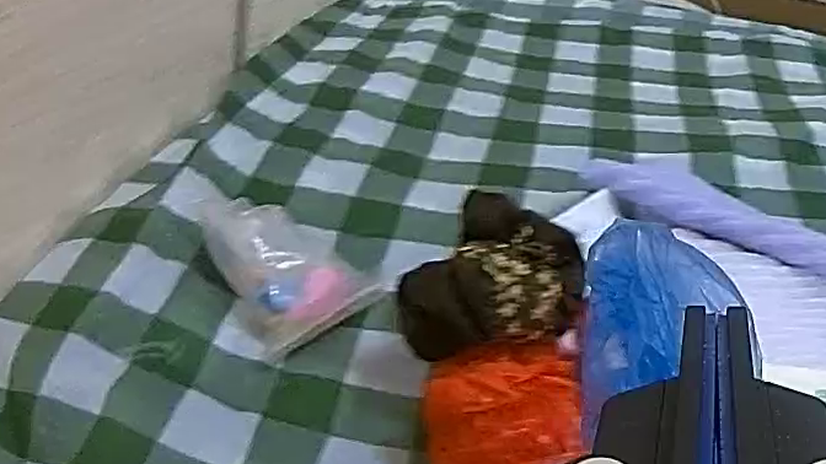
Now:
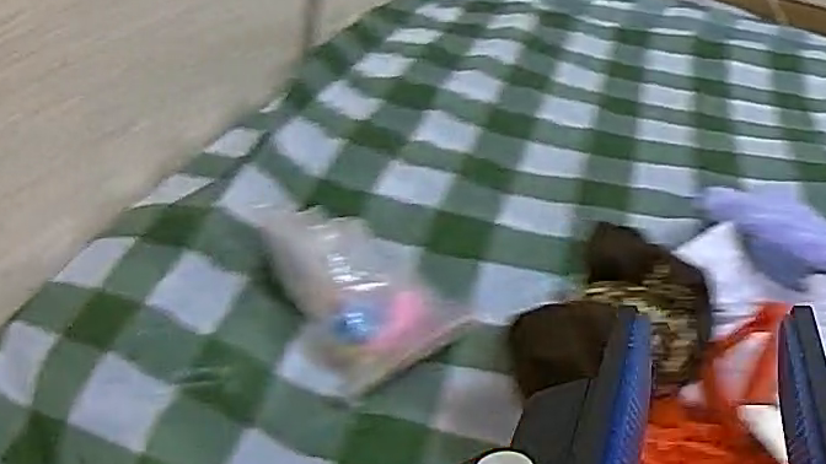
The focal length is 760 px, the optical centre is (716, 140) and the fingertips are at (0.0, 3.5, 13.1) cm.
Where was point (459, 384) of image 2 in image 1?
[367, 344]
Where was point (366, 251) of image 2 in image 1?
[286, 233]
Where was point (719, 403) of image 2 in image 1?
[583, 345]
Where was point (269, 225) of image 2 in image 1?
[204, 217]
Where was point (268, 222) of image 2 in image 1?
[203, 215]
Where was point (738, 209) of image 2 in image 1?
[615, 177]
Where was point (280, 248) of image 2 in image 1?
[214, 237]
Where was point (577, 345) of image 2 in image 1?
[448, 298]
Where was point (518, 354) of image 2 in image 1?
[404, 309]
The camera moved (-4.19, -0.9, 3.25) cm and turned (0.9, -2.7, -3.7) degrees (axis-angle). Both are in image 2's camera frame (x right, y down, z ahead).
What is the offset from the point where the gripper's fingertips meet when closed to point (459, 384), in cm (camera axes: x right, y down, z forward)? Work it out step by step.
Match in image 1: (367, 344)
Lens distortion: too large to triangulate
Depth ≈ 25.4 cm
Right of the camera ≈ -9.3 cm
Down from the camera ≈ 8.9 cm
From the fingertips = (right, down, depth) − fingertips = (-9.3, 8.9, 25.4) − (0.0, 3.5, 13.1) = (-9.3, 5.4, 12.3) cm
Between the fingers? no
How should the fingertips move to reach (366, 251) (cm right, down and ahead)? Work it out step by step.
Match in image 1: (286, 233)
Lens distortion: too large to triangulate
Depth ≈ 26.3 cm
Right of the camera ≈ -13.2 cm
Down from the camera ≈ 4.2 cm
From the fingertips = (right, down, depth) − fingertips = (-13.2, 4.2, 26.3) − (0.0, 3.5, 13.1) = (-13.2, 0.7, 13.2) cm
Between the fingers? no
